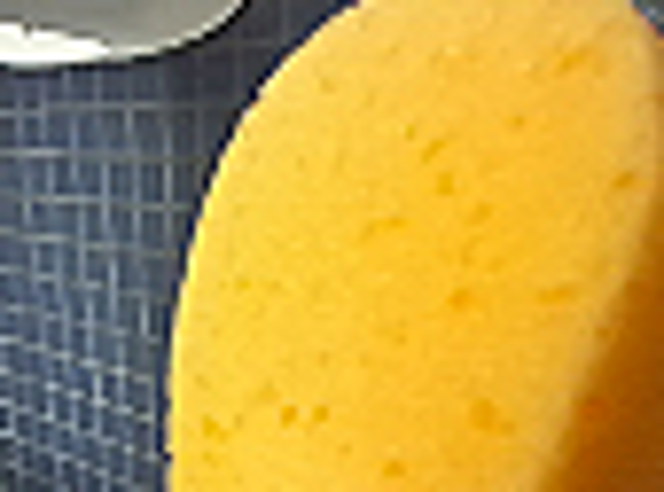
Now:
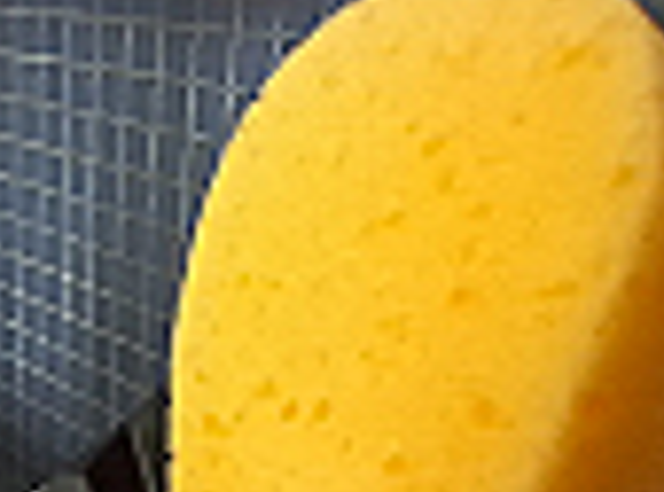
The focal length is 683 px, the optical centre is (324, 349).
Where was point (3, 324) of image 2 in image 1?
[36, 417]
